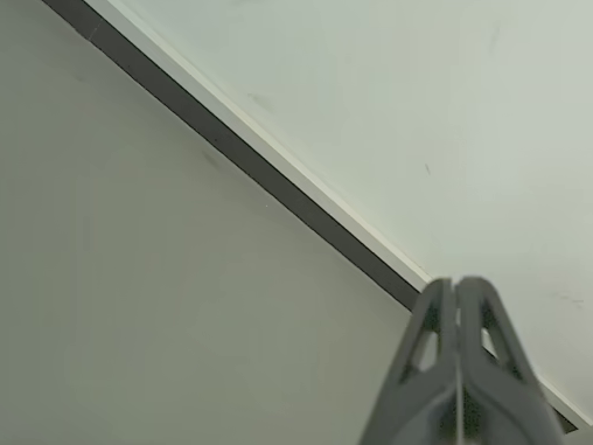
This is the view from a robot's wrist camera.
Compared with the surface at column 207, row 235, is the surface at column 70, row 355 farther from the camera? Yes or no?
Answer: No.
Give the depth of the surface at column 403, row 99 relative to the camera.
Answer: 67 centimetres.
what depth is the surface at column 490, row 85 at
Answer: 62 centimetres.
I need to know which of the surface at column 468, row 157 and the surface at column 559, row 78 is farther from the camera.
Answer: The surface at column 468, row 157.
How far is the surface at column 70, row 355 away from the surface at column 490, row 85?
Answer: 50 centimetres.
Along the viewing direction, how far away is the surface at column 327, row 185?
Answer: 77 centimetres.
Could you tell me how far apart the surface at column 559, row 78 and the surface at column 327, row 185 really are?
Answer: 33 centimetres.
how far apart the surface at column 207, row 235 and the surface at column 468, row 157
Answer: 33 centimetres.
